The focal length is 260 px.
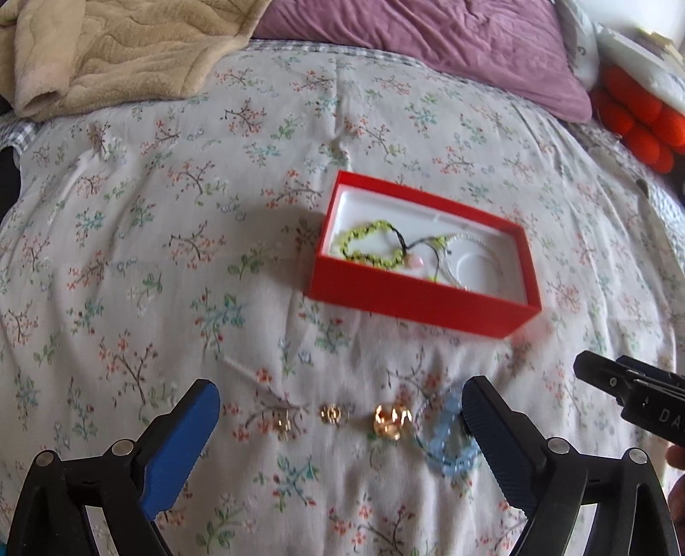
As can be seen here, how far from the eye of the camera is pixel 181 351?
200 mm

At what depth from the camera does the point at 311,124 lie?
34.1 cm

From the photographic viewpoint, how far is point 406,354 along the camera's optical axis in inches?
9.00

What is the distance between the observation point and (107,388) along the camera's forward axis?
0.175m

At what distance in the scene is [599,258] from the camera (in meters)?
0.324

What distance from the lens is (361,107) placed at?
13.73 inches

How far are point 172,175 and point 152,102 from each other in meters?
0.168

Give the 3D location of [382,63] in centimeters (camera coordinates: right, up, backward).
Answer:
(6.3, 36.6, -41.0)

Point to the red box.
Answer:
[422,274]

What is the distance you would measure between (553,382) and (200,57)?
0.595 m

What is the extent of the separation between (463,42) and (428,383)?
2.092 ft

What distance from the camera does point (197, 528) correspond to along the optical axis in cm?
13.9

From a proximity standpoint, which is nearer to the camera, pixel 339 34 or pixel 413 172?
pixel 413 172

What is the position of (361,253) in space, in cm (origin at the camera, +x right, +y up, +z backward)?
(1.3, 2.4, -22.3)

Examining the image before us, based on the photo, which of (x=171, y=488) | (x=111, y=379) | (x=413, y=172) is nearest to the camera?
(x=171, y=488)

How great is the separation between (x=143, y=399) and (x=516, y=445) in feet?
0.728

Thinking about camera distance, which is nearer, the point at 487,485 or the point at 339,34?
the point at 487,485

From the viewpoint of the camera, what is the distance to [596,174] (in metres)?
0.390
